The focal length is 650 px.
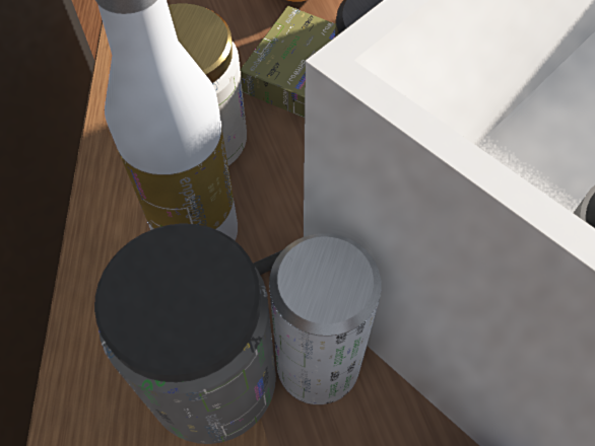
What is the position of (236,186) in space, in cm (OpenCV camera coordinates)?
(-4.6, -2.8, 48.9)

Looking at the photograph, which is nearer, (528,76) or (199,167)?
(199,167)

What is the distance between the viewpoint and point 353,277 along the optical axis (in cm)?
30.5

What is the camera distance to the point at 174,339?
28.4 centimetres

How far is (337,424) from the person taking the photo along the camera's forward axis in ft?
1.319

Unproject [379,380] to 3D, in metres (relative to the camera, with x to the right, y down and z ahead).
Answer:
(0.052, 0.101, 0.416)

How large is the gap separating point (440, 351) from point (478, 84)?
0.555 feet

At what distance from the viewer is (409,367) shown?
396 millimetres

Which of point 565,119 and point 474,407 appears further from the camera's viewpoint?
point 565,119

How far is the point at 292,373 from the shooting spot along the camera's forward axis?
0.363m

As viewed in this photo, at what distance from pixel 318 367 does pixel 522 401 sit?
10.2 centimetres

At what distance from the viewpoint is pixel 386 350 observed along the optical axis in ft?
1.331

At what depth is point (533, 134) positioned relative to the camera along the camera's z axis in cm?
50.9

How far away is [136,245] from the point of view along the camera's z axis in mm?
306

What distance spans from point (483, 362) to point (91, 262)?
0.912 ft

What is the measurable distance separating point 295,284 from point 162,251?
0.064 meters
